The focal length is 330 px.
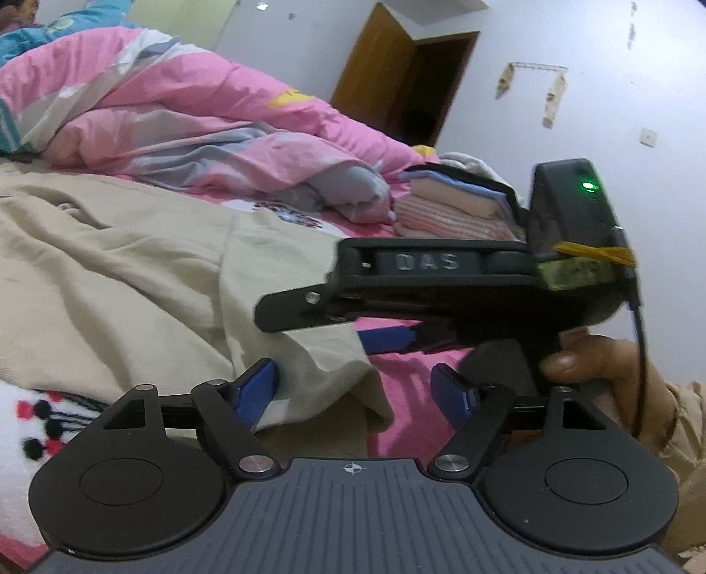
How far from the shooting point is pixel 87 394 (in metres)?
0.108

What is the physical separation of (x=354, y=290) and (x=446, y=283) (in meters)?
0.033

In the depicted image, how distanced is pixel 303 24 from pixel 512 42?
5.190 ft

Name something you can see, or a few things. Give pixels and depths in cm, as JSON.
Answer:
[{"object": "crumpled pink quilt", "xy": [177, 115], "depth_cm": 45.6}]

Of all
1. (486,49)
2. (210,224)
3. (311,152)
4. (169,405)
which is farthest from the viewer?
(486,49)

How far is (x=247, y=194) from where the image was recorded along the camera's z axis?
0.591 m

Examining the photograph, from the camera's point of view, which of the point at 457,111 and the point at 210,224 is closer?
the point at 210,224

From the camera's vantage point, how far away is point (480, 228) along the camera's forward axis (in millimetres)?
609

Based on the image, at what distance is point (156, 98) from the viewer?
41.6 cm

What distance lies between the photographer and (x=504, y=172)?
1655 mm

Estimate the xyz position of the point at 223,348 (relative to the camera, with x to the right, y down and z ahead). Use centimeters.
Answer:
(-7.3, 3.2, 17.3)

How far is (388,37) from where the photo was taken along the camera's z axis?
207.8cm

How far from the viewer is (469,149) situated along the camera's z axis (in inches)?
73.71

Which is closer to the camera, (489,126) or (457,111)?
(489,126)

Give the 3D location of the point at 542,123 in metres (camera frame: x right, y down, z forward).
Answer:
(1.034, -0.924, 1.436)

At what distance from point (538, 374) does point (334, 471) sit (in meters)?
0.112

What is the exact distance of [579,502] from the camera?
0.140ft

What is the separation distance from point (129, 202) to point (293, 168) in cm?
34.3
